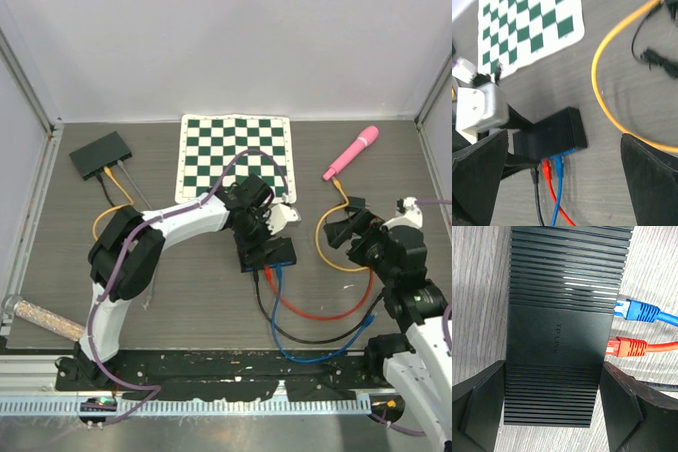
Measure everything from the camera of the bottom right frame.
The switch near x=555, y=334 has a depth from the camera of 12.7 centimeters.
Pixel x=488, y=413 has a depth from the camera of 10.4 centimeters.
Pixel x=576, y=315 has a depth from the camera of 12.4 centimeters.
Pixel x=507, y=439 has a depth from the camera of 18.5 centimeters.
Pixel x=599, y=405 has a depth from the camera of 19.1 centimeters.
